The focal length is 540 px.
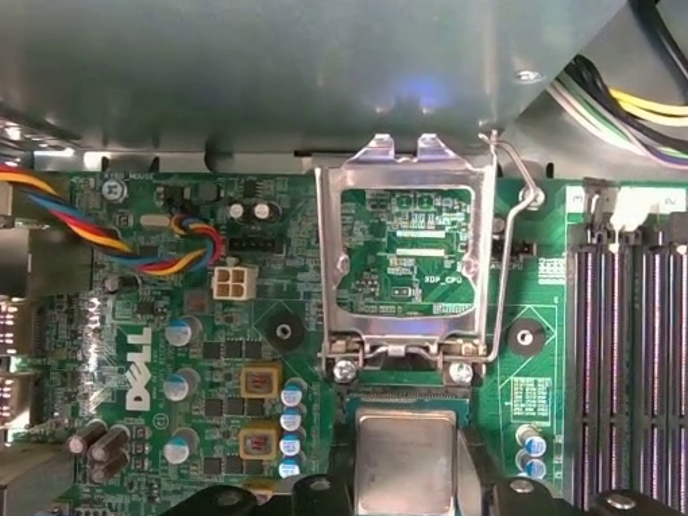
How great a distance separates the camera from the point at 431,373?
0.540ft

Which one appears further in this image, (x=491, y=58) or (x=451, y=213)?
(x=451, y=213)

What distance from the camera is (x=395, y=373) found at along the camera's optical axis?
16.6 cm

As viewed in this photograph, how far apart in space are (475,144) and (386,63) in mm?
73

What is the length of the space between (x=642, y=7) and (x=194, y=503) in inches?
7.62

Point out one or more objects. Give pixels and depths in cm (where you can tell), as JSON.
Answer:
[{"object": "white plug", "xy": [232, 282], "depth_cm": 15.9}, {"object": "cpu", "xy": [406, 461], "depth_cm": 15.9}, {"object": "thin wire lever", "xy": [506, 251]}]

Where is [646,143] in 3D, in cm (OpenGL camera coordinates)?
(9.1, 3.4, -15.4)

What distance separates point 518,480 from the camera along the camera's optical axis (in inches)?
4.44

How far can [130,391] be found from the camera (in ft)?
0.569

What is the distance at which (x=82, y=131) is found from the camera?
0.154 m

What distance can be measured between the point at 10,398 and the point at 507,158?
17.5 centimetres

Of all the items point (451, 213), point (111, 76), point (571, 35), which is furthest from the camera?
point (451, 213)

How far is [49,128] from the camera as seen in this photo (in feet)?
0.503

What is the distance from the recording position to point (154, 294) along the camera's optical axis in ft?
0.566

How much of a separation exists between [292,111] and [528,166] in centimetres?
8.6

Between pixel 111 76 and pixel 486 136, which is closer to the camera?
pixel 111 76

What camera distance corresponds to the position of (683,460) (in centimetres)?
15.5

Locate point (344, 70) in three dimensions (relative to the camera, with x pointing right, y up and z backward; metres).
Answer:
(0.000, 0.035, -0.097)
